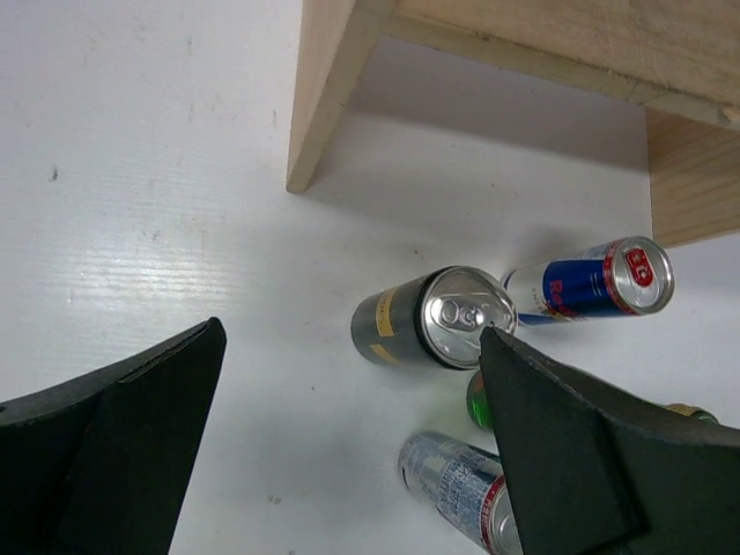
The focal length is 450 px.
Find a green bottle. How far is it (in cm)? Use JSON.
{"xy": [479, 411], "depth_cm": 36.9}
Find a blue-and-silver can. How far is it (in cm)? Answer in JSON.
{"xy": [451, 474], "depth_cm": 28.7}
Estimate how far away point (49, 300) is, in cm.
30.5
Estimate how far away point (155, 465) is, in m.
0.103
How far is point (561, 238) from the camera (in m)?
0.438
